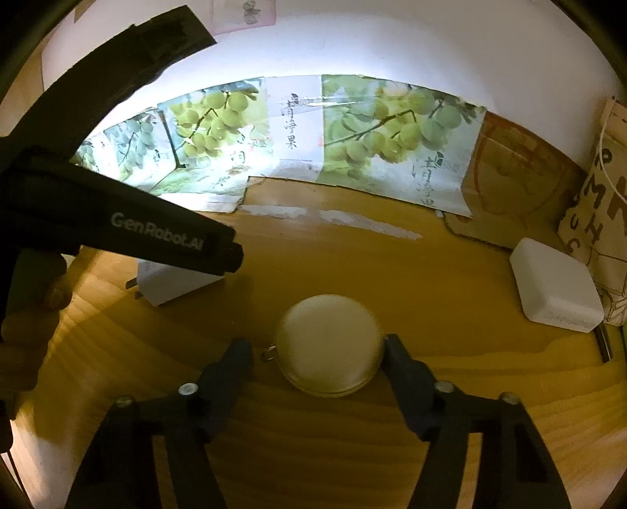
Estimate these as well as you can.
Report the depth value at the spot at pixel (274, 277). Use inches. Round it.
I'd say 6 in.

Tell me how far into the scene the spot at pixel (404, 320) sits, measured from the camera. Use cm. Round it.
13 cm.

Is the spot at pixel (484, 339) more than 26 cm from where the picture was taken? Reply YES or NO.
NO

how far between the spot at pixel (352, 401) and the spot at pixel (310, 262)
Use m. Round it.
The distance is about 0.09 m.

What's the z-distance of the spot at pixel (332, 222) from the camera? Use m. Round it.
That's 0.19 m.

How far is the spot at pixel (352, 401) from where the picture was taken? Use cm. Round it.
Close to 11 cm.

